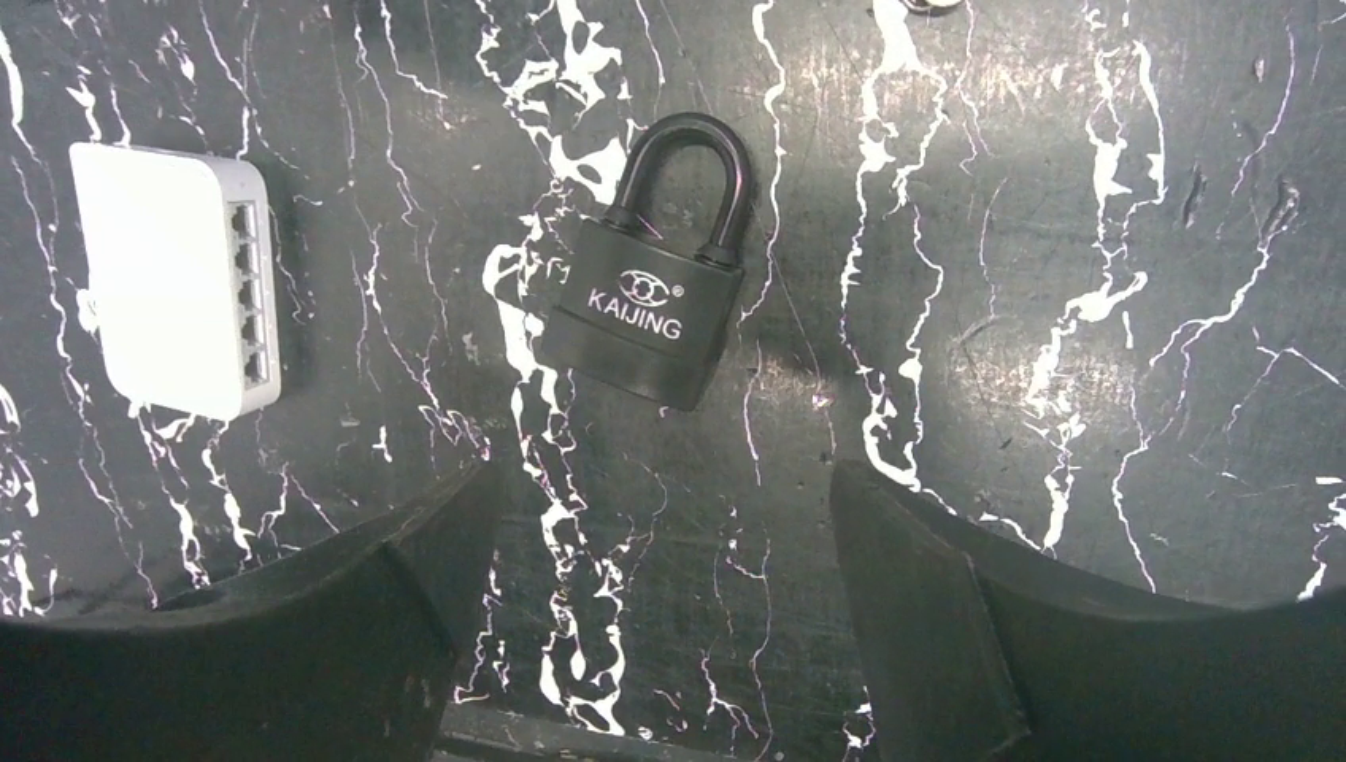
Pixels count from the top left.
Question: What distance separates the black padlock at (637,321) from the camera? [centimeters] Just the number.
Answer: 21.8

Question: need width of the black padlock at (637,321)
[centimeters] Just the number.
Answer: 5.3

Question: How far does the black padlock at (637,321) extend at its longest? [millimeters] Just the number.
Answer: 88

